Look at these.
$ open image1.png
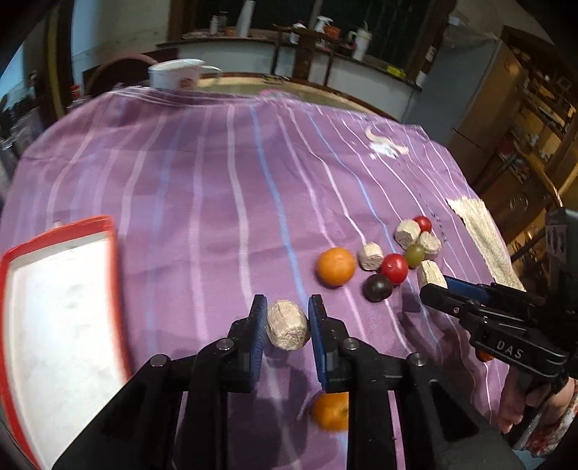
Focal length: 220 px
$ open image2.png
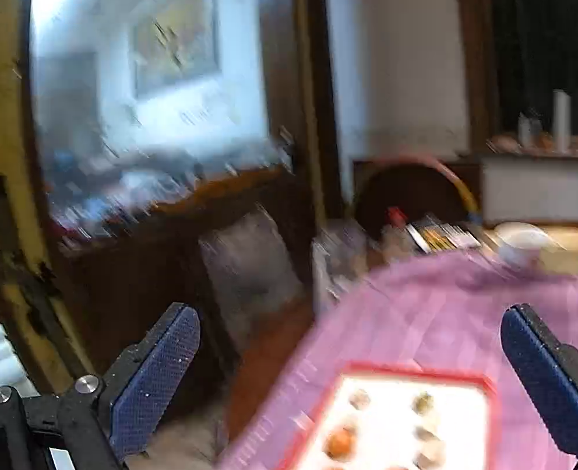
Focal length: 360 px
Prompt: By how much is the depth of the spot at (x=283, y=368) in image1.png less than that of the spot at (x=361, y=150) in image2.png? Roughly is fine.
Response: 1910 mm

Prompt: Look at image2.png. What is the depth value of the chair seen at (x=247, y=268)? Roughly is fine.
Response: 853 mm

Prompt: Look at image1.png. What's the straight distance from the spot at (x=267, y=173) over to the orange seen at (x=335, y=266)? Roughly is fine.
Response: 150 mm

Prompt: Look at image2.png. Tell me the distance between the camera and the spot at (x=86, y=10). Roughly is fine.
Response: 1269 mm

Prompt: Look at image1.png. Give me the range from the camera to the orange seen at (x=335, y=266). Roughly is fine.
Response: 183 mm

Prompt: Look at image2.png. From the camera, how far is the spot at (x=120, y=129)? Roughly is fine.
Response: 1431 mm

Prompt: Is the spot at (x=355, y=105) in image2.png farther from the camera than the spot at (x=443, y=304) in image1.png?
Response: Yes

